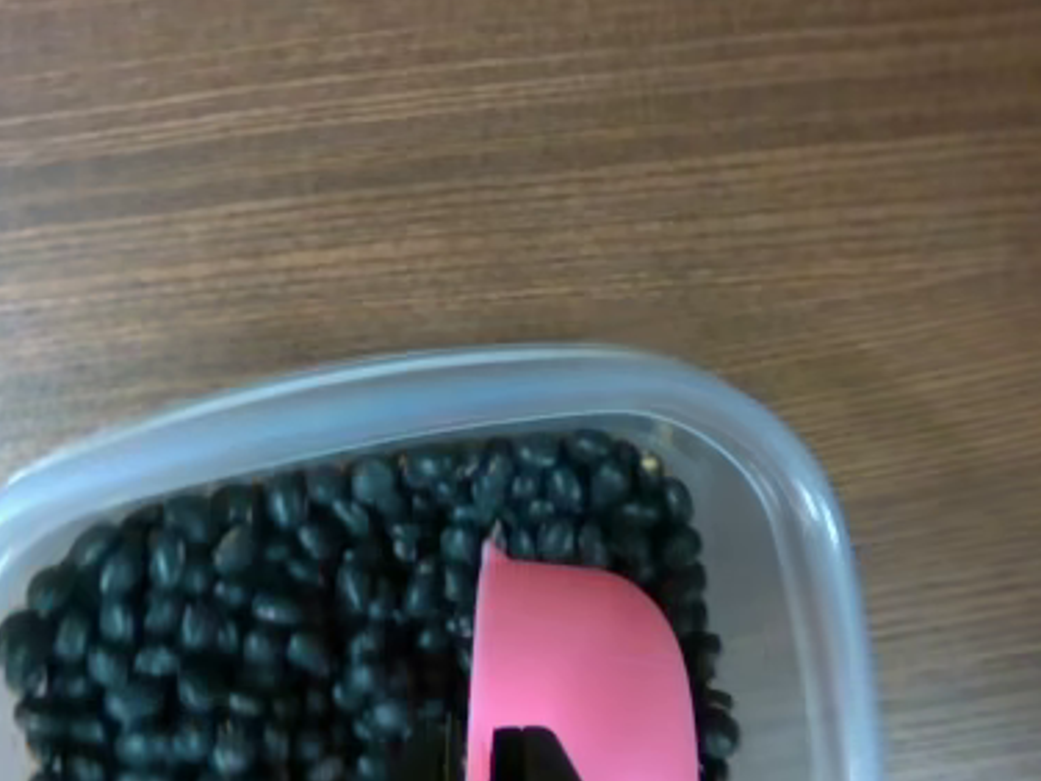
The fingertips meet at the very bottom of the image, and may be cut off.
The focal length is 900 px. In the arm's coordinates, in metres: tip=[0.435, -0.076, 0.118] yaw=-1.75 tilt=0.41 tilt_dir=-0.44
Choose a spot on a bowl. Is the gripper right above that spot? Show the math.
Bowl: at (364, 391)
Spot straight below the gripper: (435, 588)
Offset right in the picture ~ -0.014 m
Offset up in the picture ~ 0.041 m
Picture right, in the arm's axes = (cos(yaw), sin(yaw)) = (cos(-1.75), sin(-1.75)) = (-0.178, -0.984)
Picture up, in the arm's axes = (-sin(yaw), cos(yaw)) = (0.984, -0.178)
Move = offset right * picture right + offset up * picture up = -0.014 * (-0.178, -0.984) + 0.041 * (0.984, -0.178) = (0.043, 0.006) m
Goal = tip + move = (0.435, -0.076) + (0.043, 0.006) = (0.478, -0.070) m
Length of the move = sqrt(0.043**2 + 0.006**2) = 0.043 m
Lined up (within 0.02 m)? 0.043 >= 0.02, so no
